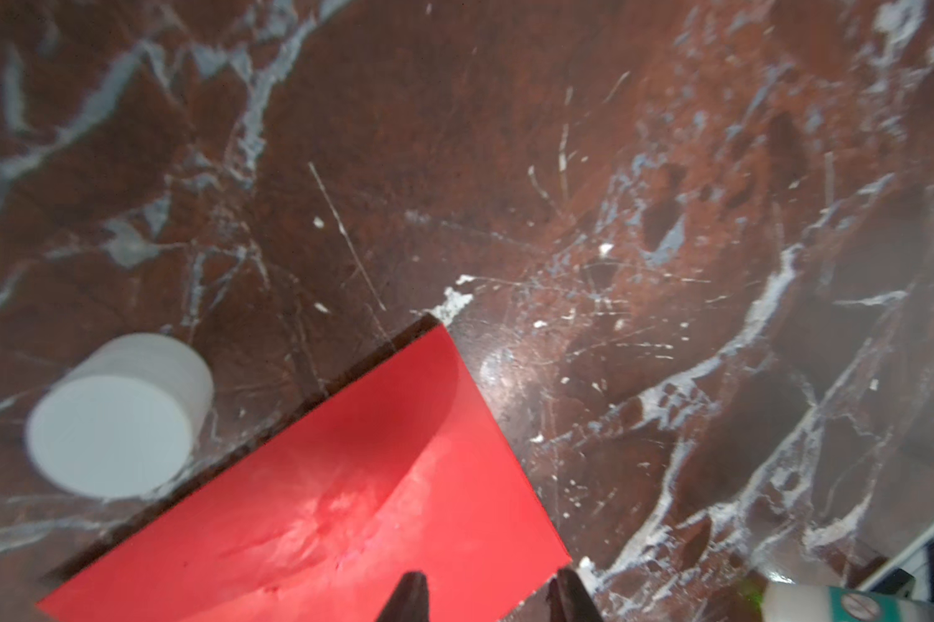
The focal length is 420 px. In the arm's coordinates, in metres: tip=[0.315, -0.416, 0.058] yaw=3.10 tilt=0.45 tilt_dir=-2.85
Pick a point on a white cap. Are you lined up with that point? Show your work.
White cap: pixel (116, 421)
Going straight down, the gripper lands at: (438, 493)
Offset right in the picture: about -0.063 m
Offset up in the picture: about 0.044 m
Picture right, in the arm's axes = (cos(yaw), sin(yaw)) = (cos(3.10), sin(3.10)) = (-0.999, 0.042)
Picture up, in the arm's axes = (-sin(yaw), cos(yaw)) = (-0.042, -0.999)
Move = offset right * picture right + offset up * picture up = -0.063 * (-0.999, 0.042) + 0.044 * (-0.042, -0.999) = (0.061, -0.047) m
Goal = tip + move = (0.315, -0.416) + (0.061, -0.047) = (0.376, -0.463) m
Distance to move = sqrt(0.061^2 + (-0.047)^2) = 0.077 m
Lined up (within 0.02 m)? 0.077 >= 0.02, so no
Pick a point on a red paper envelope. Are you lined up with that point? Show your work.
Red paper envelope: pixel (241, 594)
Going straight down, the gripper lands at: (438, 493)
Offset right in the picture: about -0.055 m
Offset up in the picture: about -0.014 m
Picture right, in the arm's axes = (cos(yaw), sin(yaw)) = (cos(3.10), sin(3.10)) = (-0.999, 0.042)
Picture up, in the arm's axes = (-sin(yaw), cos(yaw)) = (-0.042, -0.999)
Move = offset right * picture right + offset up * picture up = -0.055 * (-0.999, 0.042) + (-0.014) * (-0.042, -0.999) = (0.056, 0.012) m
Goal = tip + move = (0.315, -0.416) + (0.056, 0.012) = (0.371, -0.404) m
Distance to move = sqrt(0.056^2 + 0.012^2) = 0.057 m
Lined up (within 0.02 m)? 0.057 >= 0.02, so no
